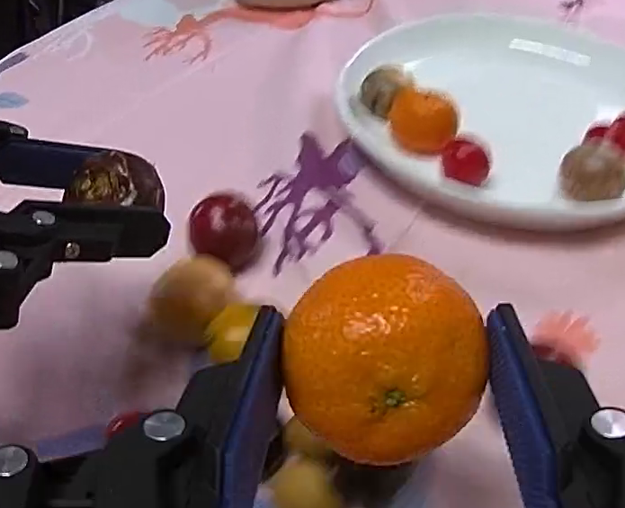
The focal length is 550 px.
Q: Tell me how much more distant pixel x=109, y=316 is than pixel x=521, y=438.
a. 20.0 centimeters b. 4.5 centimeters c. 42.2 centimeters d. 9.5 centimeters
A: a.
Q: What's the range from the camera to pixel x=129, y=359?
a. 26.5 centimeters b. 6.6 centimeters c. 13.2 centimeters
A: a.
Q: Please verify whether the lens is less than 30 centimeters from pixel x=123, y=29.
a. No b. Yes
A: a.
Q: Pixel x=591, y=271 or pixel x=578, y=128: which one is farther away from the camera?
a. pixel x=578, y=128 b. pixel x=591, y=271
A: a.
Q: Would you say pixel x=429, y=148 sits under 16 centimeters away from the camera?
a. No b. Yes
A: a.
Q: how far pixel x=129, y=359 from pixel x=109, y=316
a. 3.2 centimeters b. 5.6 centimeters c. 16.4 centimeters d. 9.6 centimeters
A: a.
